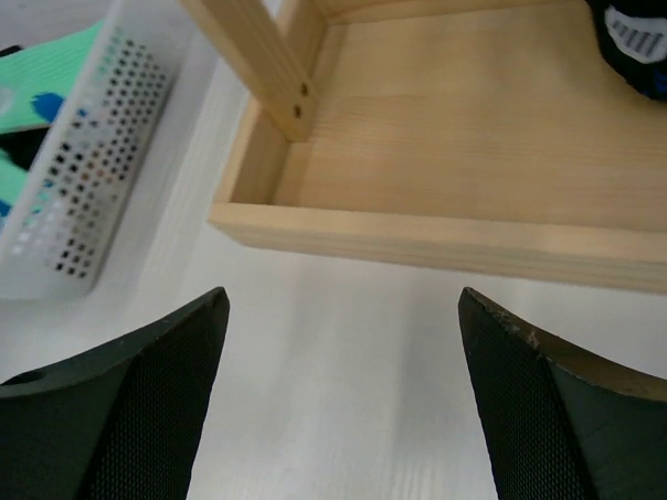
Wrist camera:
(1) Depth estimate for the white basket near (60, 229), please. No need to be exact.
Solution: 33cm.
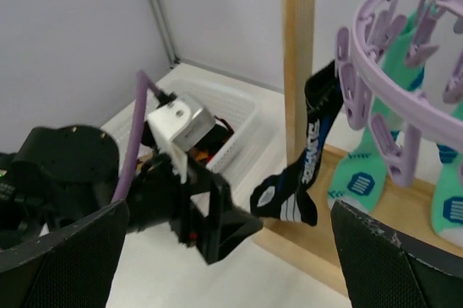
(2) Depth estimate for the black sock, please. No need to be exact.
Solution: 51cm.
